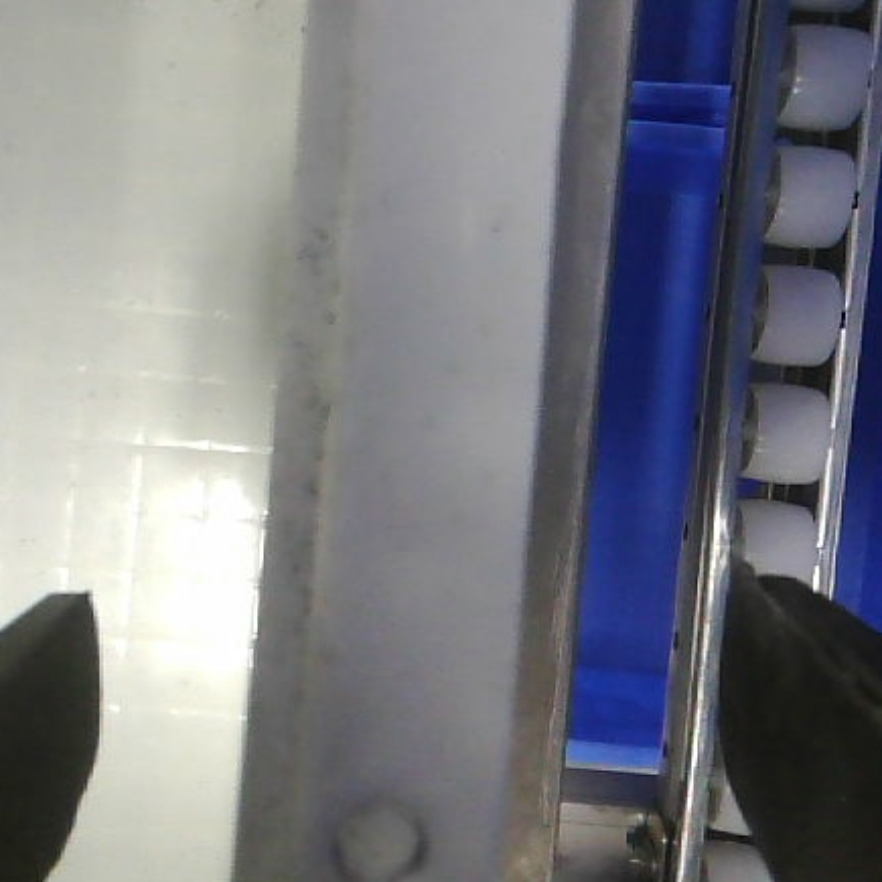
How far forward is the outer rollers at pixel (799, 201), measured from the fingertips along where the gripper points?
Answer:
20.4 cm
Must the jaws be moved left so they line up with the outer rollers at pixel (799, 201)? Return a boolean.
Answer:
false
